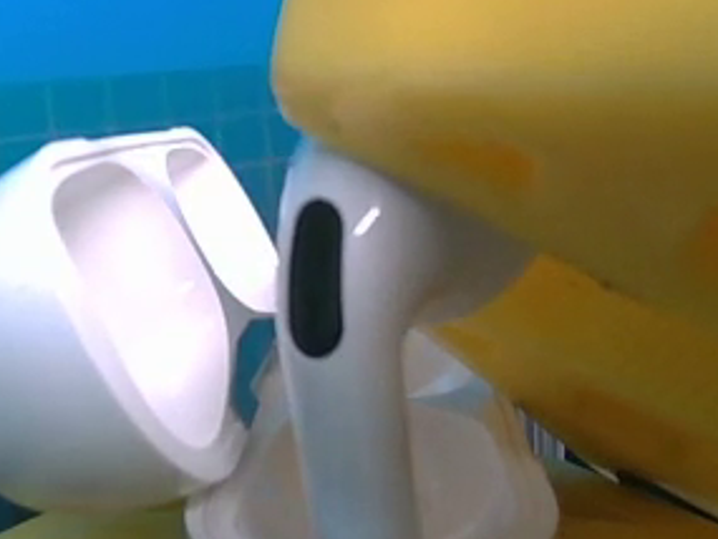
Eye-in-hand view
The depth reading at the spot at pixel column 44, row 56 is 55.5 cm.
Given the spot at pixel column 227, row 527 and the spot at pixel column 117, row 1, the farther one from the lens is the spot at pixel column 117, row 1.
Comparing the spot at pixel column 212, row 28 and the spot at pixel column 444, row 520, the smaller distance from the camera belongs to the spot at pixel column 444, row 520.
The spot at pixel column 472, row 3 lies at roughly 3.9 cm from the camera.
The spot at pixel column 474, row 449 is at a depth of 6.7 cm.
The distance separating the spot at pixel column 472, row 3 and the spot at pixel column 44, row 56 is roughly 55.9 cm.
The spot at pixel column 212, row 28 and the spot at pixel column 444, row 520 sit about 59.3 cm from each other.
